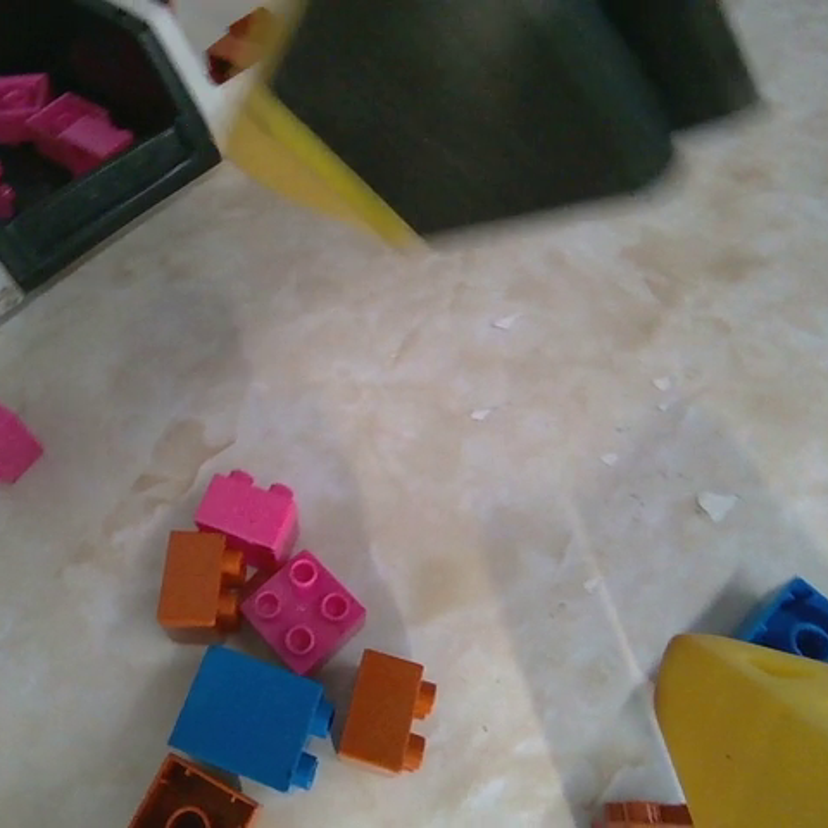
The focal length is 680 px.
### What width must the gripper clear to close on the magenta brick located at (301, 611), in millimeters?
My estimate is 31 mm.

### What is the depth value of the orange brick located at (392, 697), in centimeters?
20.4 cm, roughly.

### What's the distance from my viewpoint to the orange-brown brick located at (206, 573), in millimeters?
Estimated at 226 mm.

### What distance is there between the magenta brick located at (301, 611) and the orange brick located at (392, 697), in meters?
0.043 m or so.

